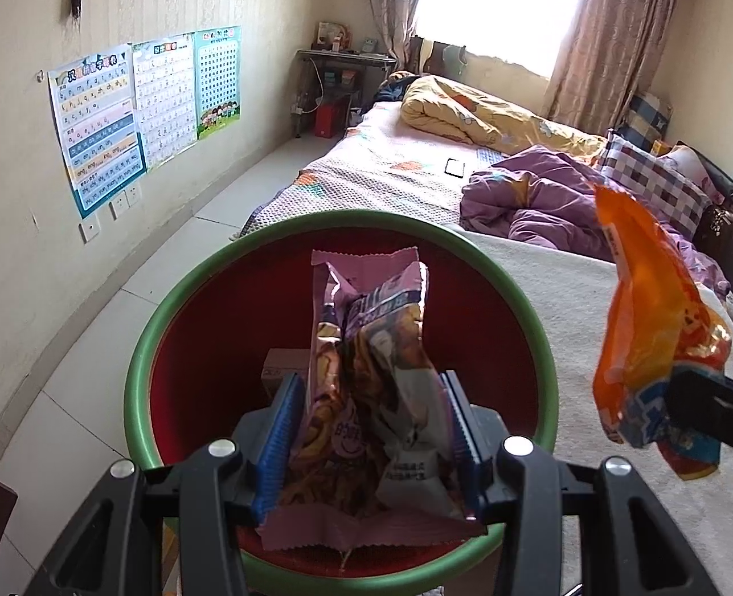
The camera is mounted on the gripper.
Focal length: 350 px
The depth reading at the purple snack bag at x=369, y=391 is 0.099 m.
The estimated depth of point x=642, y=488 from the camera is 0.051 m.
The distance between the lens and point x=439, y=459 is 0.087 m.
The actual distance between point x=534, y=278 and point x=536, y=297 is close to 0.031 m.
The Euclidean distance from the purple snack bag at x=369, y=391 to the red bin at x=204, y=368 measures 0.168 m.
